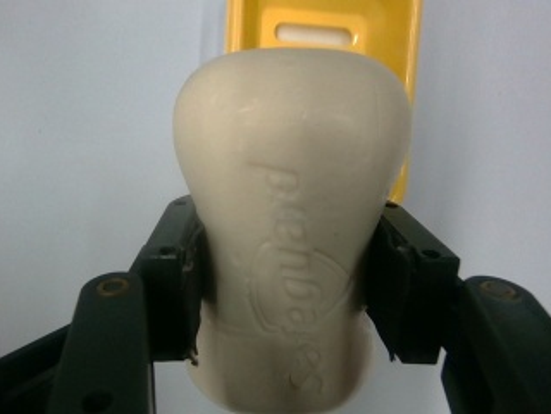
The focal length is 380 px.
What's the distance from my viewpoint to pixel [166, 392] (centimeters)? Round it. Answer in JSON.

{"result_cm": 22}

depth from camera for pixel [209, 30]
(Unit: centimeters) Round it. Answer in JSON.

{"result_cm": 21}

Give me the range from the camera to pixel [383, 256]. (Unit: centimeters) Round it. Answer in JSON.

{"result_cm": 8}

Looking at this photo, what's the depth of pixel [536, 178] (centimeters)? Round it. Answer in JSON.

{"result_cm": 25}

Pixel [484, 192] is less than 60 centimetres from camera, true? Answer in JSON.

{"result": true}

